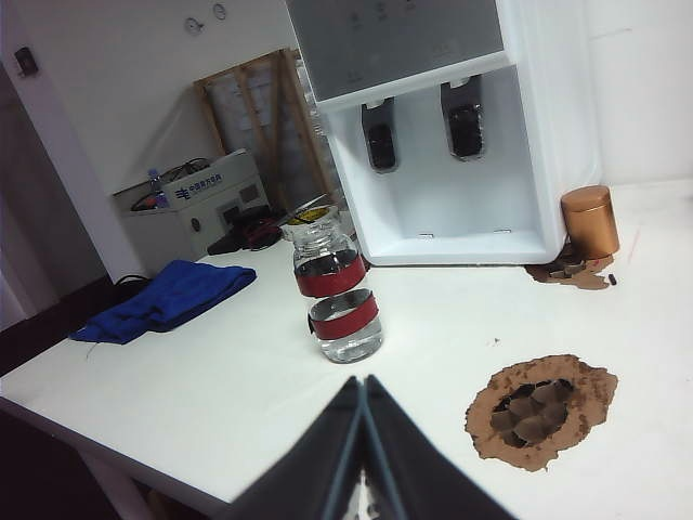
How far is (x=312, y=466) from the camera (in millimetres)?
78

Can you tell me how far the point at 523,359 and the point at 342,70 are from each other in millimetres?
350

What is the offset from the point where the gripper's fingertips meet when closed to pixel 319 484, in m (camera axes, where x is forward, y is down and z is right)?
(-0.017, -0.001, 0.004)

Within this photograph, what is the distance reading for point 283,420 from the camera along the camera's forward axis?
417 mm

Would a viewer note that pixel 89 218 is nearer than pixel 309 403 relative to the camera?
No

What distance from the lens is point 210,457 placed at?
0.401m

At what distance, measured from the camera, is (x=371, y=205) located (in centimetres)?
64.0

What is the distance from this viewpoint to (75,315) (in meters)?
3.345

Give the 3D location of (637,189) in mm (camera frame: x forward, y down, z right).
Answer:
(640, -90, 367)

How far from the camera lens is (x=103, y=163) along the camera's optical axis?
228.0cm

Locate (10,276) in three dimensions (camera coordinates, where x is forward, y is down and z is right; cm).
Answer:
(345.5, 12.4, -239.4)

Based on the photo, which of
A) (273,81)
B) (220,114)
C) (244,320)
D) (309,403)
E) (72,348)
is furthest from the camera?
(220,114)

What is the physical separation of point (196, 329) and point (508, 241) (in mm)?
407

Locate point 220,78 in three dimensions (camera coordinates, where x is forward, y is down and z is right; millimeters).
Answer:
(2557, -933, -685)

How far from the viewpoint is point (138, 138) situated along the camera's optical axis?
2.433 m

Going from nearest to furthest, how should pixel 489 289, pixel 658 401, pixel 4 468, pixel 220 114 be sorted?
pixel 658 401 → pixel 489 289 → pixel 4 468 → pixel 220 114

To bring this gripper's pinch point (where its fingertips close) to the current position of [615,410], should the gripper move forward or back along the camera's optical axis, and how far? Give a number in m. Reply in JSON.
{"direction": "forward", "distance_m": 0.231}

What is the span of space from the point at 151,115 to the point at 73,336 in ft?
6.657

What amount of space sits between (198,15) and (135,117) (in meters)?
0.720

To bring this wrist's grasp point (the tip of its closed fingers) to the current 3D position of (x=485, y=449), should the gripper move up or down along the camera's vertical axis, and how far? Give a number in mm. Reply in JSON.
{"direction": "down", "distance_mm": 88}

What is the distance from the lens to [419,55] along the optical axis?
1.574 feet

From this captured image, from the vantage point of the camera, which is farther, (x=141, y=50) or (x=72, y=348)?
(x=141, y=50)

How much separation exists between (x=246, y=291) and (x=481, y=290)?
0.351m

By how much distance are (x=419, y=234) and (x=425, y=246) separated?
1.23 inches

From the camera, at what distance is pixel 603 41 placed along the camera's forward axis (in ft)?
2.009

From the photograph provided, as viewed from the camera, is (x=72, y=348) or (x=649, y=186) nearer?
(x=649, y=186)

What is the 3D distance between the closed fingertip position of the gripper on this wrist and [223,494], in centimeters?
30.8
